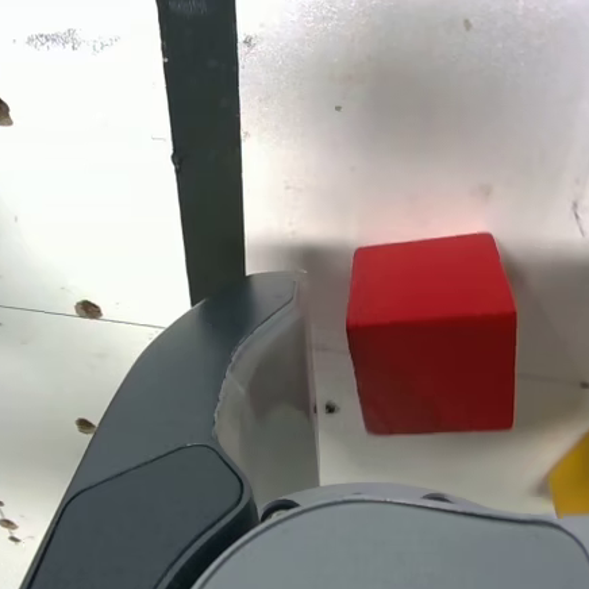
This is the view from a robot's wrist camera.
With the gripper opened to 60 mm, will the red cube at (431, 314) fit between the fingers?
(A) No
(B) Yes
B
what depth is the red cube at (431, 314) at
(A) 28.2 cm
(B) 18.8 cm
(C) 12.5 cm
C
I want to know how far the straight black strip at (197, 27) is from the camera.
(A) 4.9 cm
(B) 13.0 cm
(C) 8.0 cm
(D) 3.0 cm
B
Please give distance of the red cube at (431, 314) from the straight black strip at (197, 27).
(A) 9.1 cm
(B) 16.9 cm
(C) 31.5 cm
A
